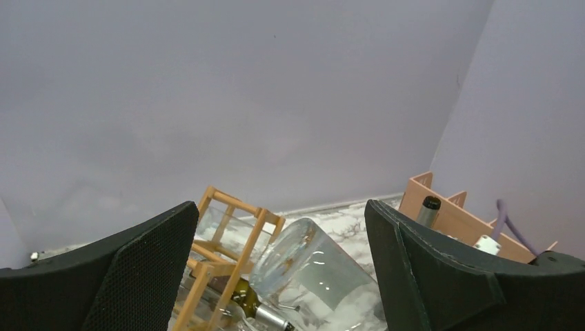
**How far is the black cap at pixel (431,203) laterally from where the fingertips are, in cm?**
right by 24.6 centimeters

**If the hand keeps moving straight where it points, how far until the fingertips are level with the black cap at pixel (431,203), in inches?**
8.0 inches

